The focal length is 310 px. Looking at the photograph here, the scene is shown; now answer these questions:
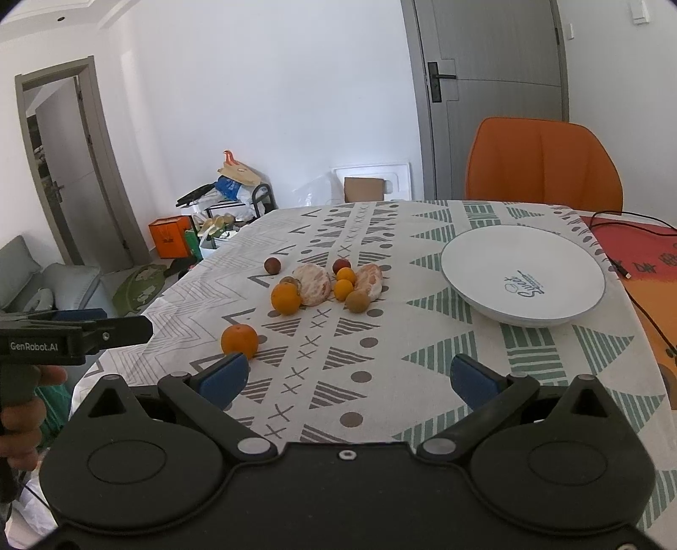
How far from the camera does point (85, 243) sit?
8.198ft

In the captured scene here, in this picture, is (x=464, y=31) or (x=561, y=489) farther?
(x=464, y=31)

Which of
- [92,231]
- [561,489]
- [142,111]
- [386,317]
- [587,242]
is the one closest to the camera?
[561,489]

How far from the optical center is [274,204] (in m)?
2.099

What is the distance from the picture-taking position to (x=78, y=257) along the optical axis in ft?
8.584

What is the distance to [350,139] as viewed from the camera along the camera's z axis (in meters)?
1.734

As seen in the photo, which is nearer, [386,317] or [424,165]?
[386,317]

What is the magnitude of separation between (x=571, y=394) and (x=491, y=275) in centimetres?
32.9

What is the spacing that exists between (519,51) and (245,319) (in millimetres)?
1817

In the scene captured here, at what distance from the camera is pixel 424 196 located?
5.911 ft

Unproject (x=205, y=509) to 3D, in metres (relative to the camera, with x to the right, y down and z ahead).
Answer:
(-0.023, 0.037, 0.037)

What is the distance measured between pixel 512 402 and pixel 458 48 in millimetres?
1820

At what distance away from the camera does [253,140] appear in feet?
6.163

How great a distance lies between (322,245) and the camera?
514 millimetres

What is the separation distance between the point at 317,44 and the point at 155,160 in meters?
1.621

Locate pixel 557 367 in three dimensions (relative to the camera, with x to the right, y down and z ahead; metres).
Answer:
(0.198, 0.083, 0.243)

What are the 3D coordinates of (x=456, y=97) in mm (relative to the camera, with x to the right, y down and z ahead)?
(584, -989, 1429)

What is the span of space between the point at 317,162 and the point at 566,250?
174.2cm

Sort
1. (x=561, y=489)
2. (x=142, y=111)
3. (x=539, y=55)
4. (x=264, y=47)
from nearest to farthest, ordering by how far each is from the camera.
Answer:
(x=561, y=489) → (x=539, y=55) → (x=264, y=47) → (x=142, y=111)

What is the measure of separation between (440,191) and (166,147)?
6.780ft

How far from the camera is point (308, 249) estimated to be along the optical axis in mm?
501

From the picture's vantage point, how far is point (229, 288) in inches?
17.69

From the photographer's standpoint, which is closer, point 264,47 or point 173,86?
point 264,47
